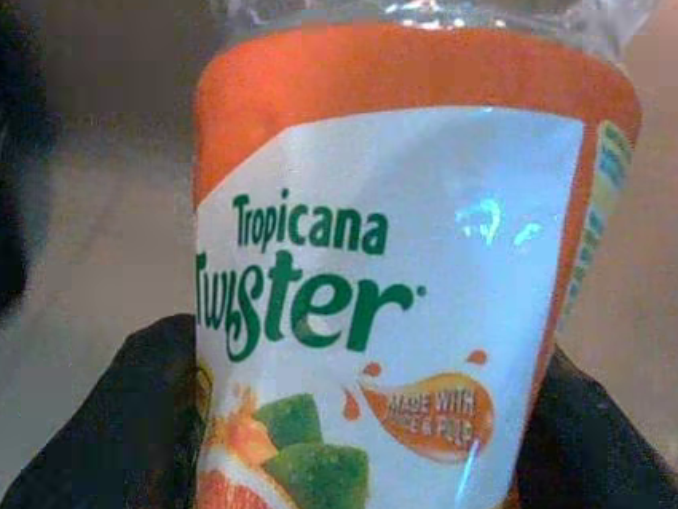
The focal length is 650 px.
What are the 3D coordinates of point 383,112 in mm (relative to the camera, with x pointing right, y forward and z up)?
(4, 64, 14)

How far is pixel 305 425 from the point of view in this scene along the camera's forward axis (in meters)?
0.065

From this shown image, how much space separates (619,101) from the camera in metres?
0.070

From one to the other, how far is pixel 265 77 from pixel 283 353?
0.096ft

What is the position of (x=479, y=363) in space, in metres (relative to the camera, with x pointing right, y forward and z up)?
(0.014, 0.065, -0.011)

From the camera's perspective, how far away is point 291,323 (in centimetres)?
6.6

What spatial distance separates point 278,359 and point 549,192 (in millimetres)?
32

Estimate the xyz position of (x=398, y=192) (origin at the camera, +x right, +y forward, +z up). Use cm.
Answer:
(0.6, 6.4, 0.6)

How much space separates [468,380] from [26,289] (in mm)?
892

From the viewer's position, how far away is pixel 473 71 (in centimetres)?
6.3

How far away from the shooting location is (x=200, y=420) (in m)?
0.075

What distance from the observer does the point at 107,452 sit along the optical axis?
6.4 centimetres

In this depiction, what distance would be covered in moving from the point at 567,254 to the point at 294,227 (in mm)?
28

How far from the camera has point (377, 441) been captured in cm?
6.4

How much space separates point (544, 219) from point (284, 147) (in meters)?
0.027

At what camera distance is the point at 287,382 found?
0.066 meters

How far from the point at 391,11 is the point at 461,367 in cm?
3.7

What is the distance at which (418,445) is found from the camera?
65 millimetres
